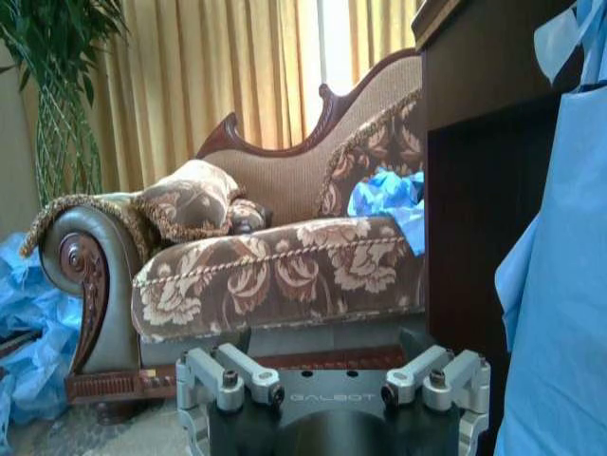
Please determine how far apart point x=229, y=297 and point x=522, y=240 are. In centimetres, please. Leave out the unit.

80.8

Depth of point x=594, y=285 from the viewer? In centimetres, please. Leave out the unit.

22.8

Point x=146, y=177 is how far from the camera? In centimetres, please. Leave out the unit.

246.1

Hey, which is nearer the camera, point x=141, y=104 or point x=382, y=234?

point x=382, y=234

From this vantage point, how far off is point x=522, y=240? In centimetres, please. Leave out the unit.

28.9

